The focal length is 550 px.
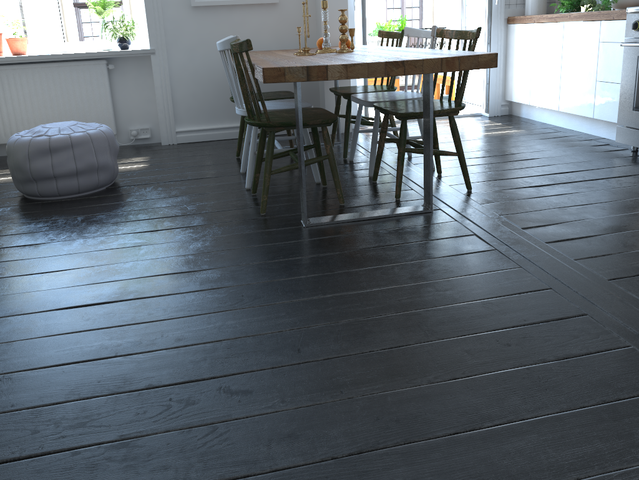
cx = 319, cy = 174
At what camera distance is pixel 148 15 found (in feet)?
13.9

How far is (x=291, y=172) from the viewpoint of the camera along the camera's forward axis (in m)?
3.43

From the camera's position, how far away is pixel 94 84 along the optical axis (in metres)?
4.31

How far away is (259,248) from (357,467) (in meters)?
1.22

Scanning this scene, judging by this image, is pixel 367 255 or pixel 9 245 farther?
pixel 9 245

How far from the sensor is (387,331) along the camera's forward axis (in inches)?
62.4

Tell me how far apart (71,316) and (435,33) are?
234cm

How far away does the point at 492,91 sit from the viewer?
499cm

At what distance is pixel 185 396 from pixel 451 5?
1323 cm

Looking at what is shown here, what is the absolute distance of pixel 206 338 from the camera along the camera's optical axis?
1.60 metres

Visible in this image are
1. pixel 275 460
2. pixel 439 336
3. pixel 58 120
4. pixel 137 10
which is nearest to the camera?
pixel 275 460

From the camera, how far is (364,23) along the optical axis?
453 cm

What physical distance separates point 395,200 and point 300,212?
19.2 inches

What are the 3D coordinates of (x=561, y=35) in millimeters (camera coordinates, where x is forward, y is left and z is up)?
(4195, -1846, 1055)

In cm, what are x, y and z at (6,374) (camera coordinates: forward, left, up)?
(147, 84, -53)

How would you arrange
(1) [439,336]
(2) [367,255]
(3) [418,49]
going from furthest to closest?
(3) [418,49] > (2) [367,255] > (1) [439,336]

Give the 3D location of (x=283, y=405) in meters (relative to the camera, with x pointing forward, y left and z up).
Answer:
(1.29, 0.08, -0.54)

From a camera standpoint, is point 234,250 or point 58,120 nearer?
point 234,250

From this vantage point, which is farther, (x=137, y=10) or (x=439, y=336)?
(x=137, y=10)

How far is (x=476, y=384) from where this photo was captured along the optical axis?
134 centimetres

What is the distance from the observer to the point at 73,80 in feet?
14.0

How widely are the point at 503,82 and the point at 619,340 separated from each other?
12.7 feet

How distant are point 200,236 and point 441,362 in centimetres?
132
